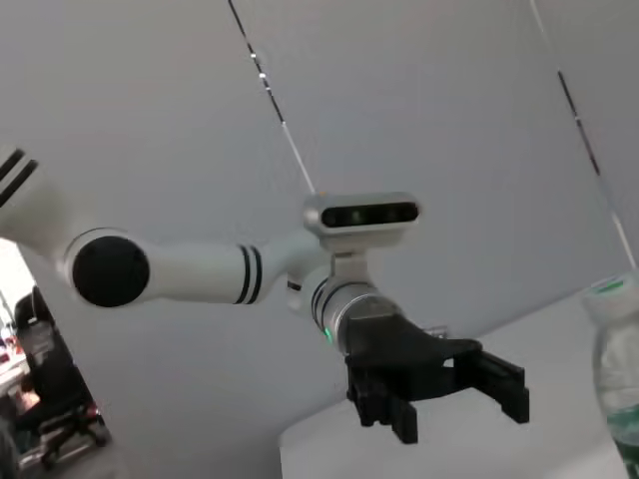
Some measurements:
The spot at pixel (596, 181) is at a depth of 913 mm.
Depth-wise, of the spot at pixel (442, 69) and the spot at pixel (335, 447), the nearer is the spot at pixel (335, 447).
The depth of the spot at pixel (372, 452) is 694 mm.
The camera is separated from the spot at pixel (562, 101) by 894 mm.
Looking through the camera, the spot at pixel (582, 94) is about 857 mm away.
